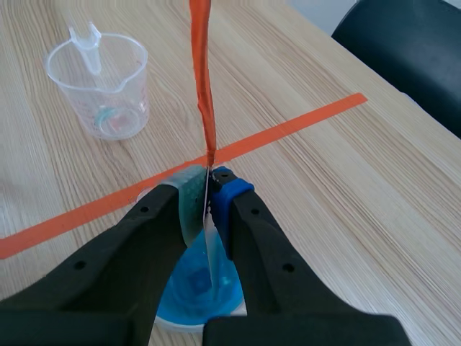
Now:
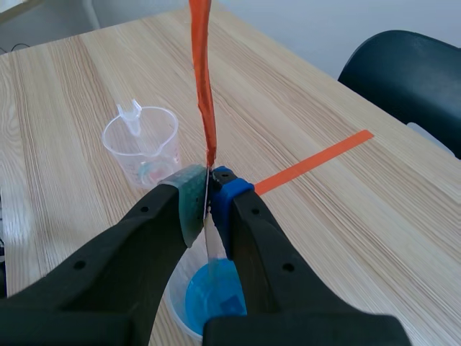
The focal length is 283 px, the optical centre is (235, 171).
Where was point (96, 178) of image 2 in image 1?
[42, 121]
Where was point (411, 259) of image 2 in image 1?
[400, 234]
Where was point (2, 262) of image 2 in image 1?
out of view
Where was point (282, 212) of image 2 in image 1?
[264, 175]
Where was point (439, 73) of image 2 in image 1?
[441, 38]
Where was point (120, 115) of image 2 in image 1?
[72, 40]
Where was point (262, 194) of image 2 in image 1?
[243, 154]
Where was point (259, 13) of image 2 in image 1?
out of view
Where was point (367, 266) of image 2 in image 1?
[354, 239]
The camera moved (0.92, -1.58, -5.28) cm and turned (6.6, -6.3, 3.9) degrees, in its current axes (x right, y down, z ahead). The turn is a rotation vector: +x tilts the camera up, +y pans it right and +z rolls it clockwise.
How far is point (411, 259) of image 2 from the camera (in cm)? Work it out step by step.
In image 1: (400, 234)
Lens distortion: small
Corrected for the turn = (400, 234) rotated by (-6.6, 6.3, -3.9) degrees = (457, 262)
Parallax in x = 457 - 411 = 46 px
Pixels from centre = 457 - 235 = 222 px
Depth = (focal length * move right - pixels from centre * move ahead) / parallax = (283 * 0.92 - 222 * (-5.28)) / 46 = (260.36 - (-1172.16)) / 46 = 1432.52 / 46 = 31.1 cm
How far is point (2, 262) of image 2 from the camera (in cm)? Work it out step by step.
In image 1: out of view, so can't triangulate
Depth by eye: about 34.1 cm
